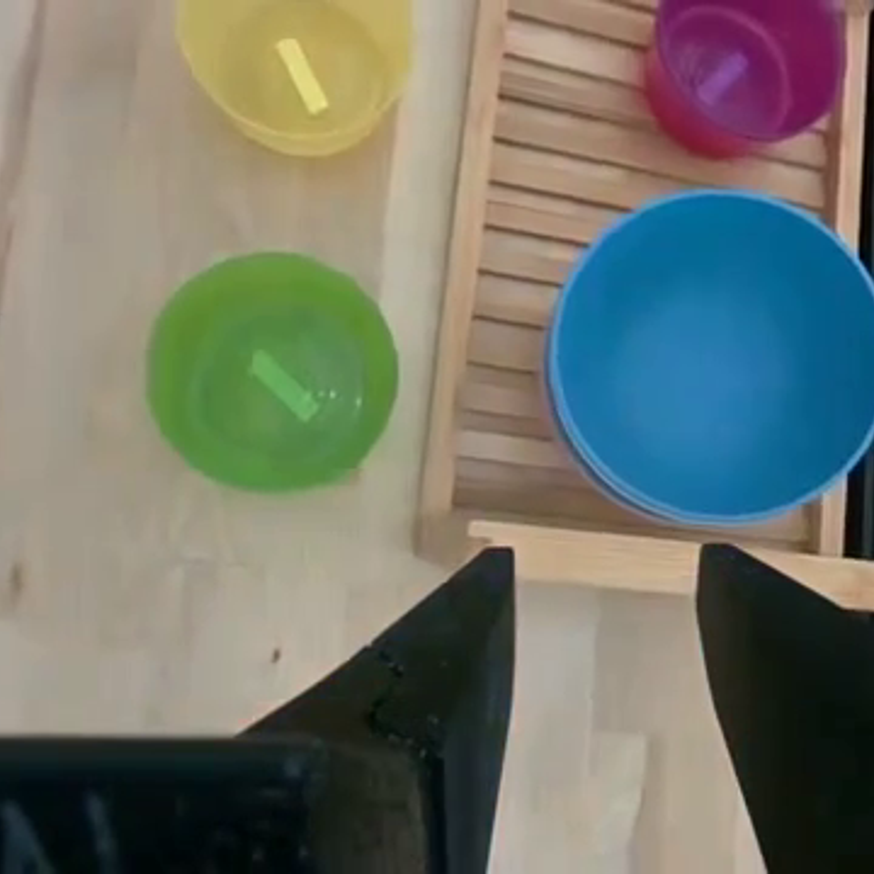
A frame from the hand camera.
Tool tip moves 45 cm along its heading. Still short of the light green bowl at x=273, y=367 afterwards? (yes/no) no
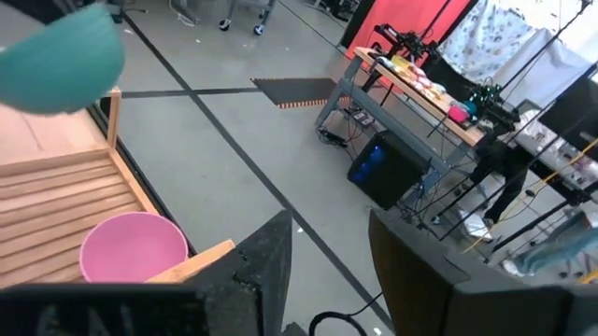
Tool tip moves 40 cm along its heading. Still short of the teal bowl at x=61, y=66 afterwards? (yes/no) no
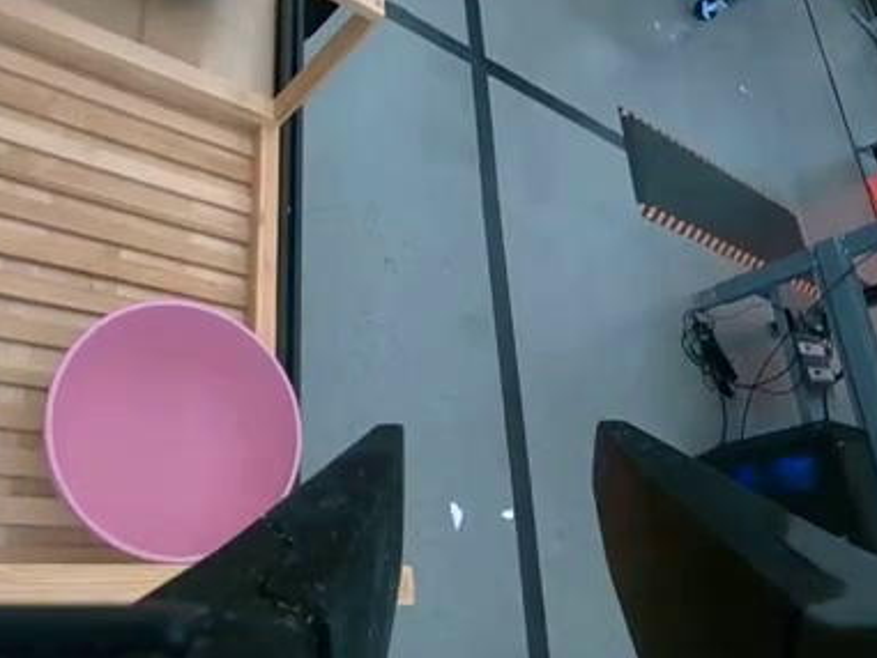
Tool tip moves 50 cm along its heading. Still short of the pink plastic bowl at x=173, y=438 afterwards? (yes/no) no
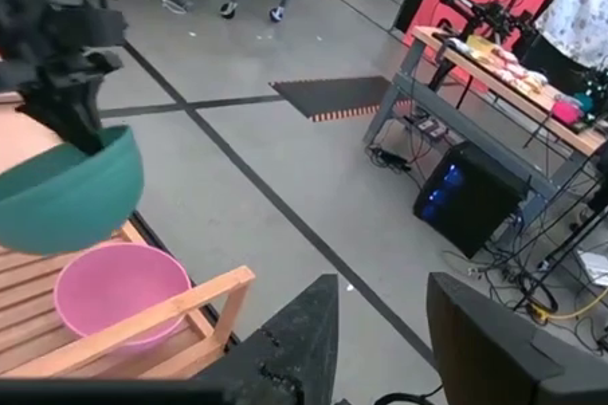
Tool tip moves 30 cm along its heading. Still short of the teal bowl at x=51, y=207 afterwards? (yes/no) no
